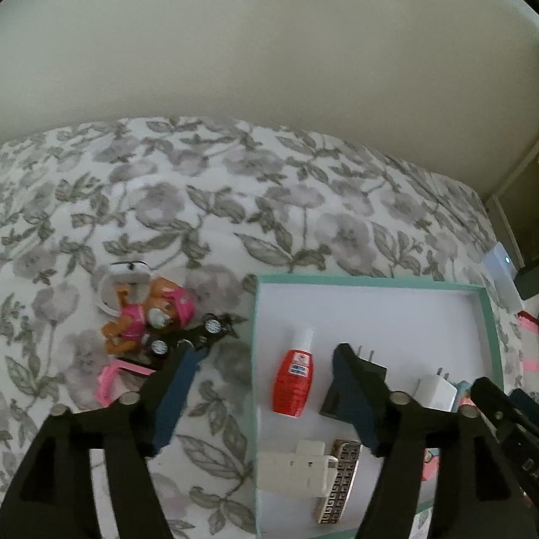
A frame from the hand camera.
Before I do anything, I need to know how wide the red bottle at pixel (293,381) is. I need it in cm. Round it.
3 cm
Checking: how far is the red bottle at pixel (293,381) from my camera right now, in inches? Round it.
7 in
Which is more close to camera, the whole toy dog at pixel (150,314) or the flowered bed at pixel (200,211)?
The whole toy dog
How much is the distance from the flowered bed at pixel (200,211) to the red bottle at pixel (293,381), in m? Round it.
0.19 m
